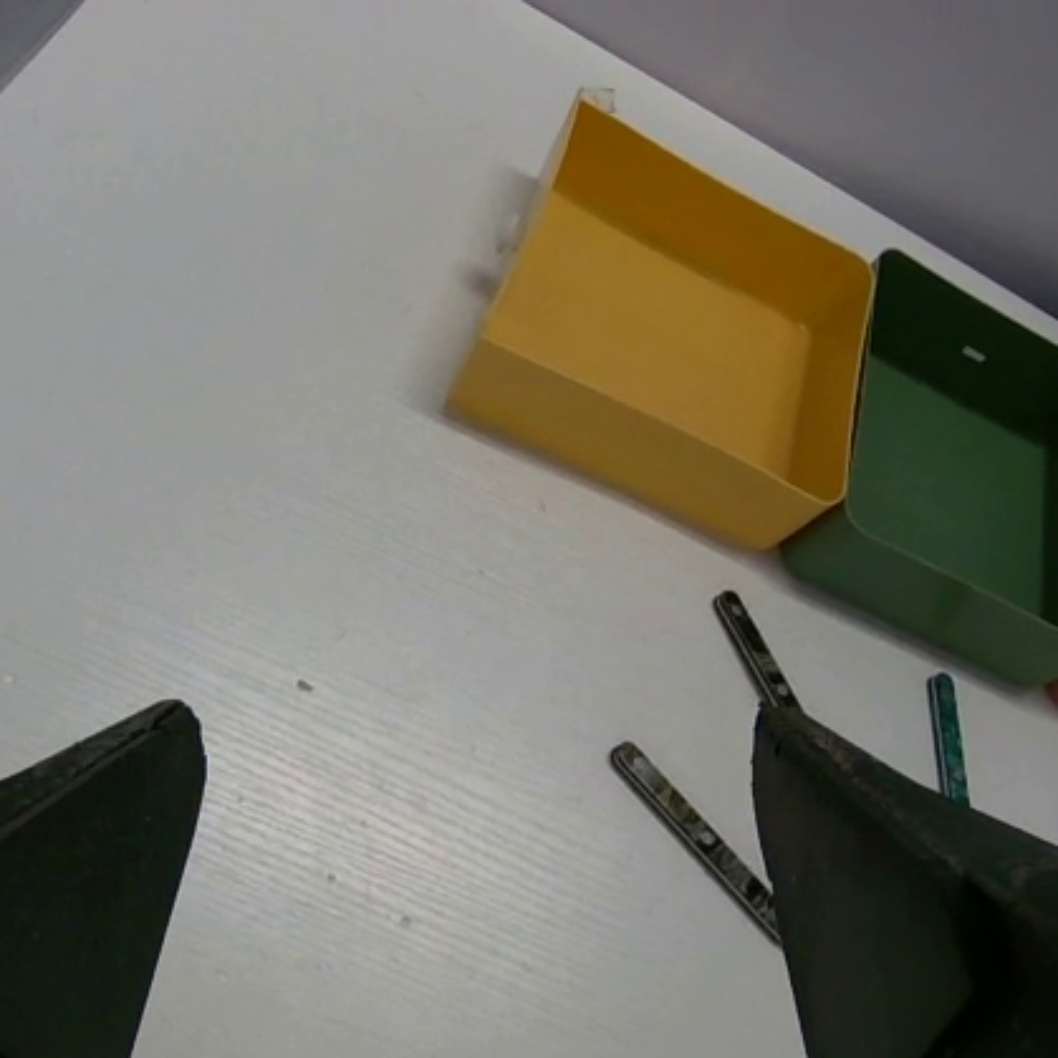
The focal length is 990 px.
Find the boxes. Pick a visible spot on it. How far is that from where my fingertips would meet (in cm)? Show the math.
Where the fingertips would meet: at (473, 727), depth ≈ 14.9 cm
Boxes: at (680, 329), depth ≈ 57.7 cm
Forward = object depth - fingertip depth = 57.7 - 14.9 = 42.8 cm
Right of the fingertips ≈ 10.5 cm
Down from the fingertips ≈ -18.4 cm
Straight-line distance = sqrt(forward^2 + right^2 + down^2) = sqrt(42.8^2 + 10.5^2 + (-18.4)^2) = 47.8 cm
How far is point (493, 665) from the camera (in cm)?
45.3
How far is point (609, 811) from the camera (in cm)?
44.5
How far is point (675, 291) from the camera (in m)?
0.587
